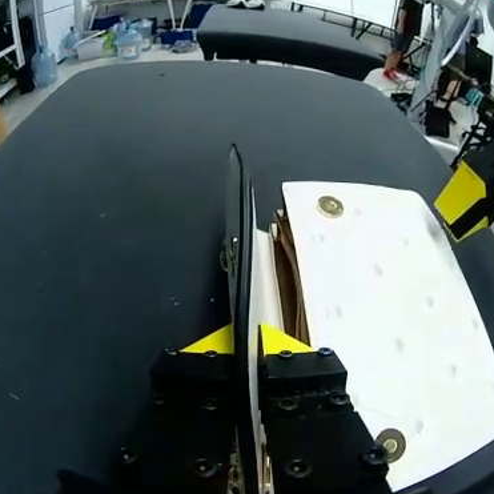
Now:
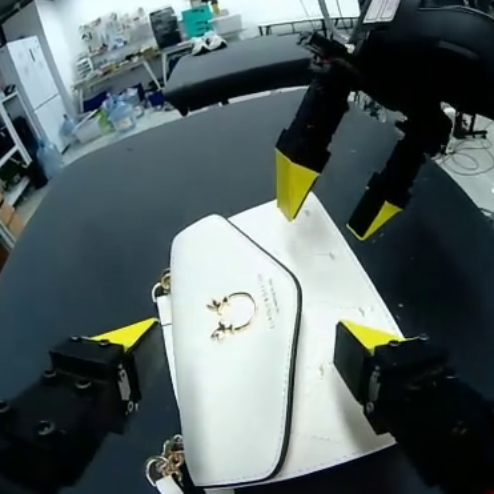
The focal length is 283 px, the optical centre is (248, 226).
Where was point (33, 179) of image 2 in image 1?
[21, 83]
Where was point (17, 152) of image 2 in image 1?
[14, 51]
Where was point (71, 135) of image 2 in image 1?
[71, 48]
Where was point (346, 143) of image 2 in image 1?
[397, 151]
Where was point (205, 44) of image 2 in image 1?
[244, 0]
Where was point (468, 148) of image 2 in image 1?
hidden
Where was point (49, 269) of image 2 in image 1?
[45, 185]
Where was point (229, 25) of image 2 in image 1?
out of view
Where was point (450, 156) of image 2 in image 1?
hidden
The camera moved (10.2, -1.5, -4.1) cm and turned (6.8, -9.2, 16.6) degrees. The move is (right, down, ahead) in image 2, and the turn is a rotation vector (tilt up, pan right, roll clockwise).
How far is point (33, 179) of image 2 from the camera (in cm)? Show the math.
Match in image 1: (21, 83)
Lens distortion: too large to triangulate
Estimated depth ≈ 279.0 cm
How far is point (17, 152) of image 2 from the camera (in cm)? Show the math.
Match in image 1: (14, 51)
Lens distortion: too large to triangulate
Estimated depth ≈ 260.6 cm
